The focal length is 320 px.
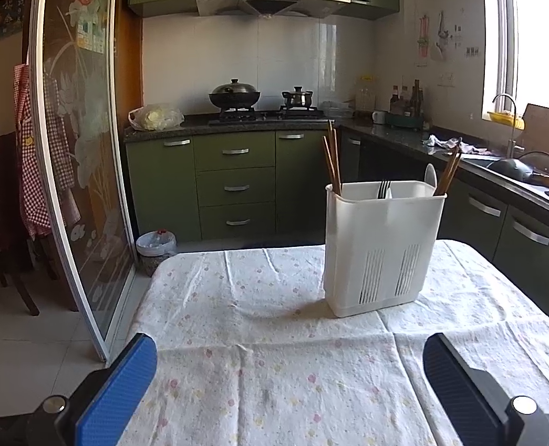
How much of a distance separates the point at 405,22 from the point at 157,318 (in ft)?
7.708

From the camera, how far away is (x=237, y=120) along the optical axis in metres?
1.925

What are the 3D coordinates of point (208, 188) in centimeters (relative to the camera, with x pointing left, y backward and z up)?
(40.0, -192.4, 20.9)

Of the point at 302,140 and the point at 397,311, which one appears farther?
the point at 302,140

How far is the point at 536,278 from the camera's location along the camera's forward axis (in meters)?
0.606

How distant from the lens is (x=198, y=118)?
2.109 m

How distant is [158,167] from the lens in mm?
1806

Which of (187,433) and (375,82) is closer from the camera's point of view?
(187,433)

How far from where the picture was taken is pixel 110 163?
1.573m

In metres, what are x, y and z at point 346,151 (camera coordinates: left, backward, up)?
(-0.419, -1.842, 0.425)

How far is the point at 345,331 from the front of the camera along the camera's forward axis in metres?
0.374

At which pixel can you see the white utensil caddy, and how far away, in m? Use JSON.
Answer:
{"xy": [383, 251], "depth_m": 0.366}

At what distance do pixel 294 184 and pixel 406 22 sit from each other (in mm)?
1425

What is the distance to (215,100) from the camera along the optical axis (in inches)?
75.85

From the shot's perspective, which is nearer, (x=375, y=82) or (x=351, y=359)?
(x=351, y=359)

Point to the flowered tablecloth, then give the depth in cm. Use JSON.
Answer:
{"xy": [292, 428], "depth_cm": 25.1}

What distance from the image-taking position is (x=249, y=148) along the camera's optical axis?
1863 millimetres

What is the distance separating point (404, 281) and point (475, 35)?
1.678 meters

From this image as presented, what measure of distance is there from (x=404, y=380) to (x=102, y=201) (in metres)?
1.537
